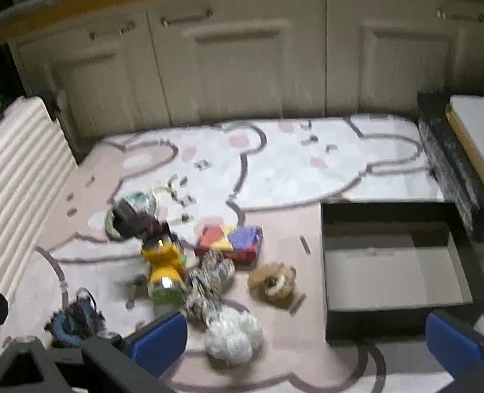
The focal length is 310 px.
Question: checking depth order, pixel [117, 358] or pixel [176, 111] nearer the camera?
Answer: Pixel [117, 358]

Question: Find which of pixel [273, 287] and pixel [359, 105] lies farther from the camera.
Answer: Pixel [359, 105]

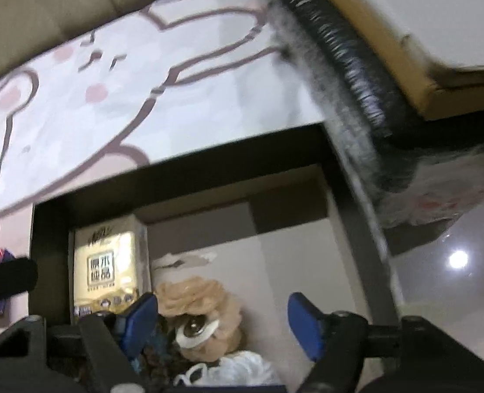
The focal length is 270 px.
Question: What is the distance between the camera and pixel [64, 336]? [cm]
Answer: 6.8 cm

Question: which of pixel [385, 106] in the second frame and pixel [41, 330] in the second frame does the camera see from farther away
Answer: Pixel [385, 106] in the second frame

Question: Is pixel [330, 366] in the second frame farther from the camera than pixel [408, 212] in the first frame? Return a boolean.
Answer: False

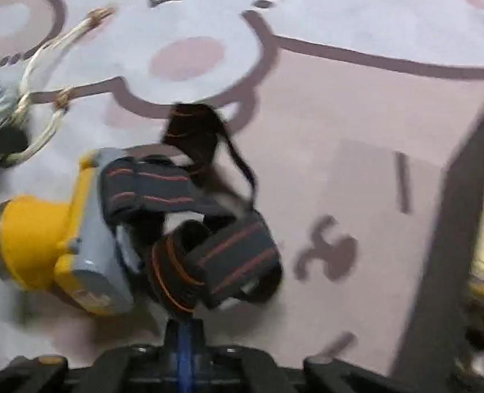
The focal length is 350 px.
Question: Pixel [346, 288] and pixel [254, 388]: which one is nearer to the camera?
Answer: Pixel [254, 388]

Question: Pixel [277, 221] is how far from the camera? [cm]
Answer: 18.1 cm

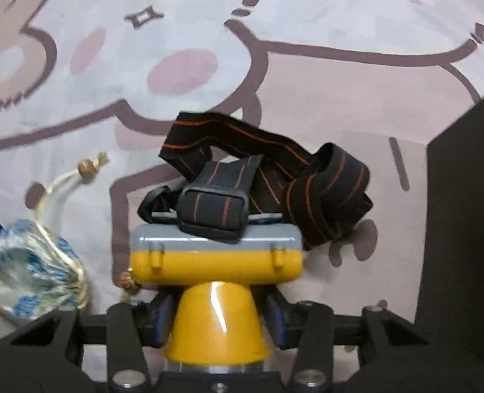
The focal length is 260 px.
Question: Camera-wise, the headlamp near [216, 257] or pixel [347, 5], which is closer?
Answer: The headlamp near [216, 257]

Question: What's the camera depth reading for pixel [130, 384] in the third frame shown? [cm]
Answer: 8.1 cm

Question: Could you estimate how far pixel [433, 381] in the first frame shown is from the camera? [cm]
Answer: 27.7 cm

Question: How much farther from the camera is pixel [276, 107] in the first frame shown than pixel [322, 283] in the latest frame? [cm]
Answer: 64.8 cm

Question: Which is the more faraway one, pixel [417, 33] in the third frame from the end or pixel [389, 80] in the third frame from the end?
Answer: Pixel [389, 80] in the third frame from the end

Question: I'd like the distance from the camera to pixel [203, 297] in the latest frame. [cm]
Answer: 9.8 cm

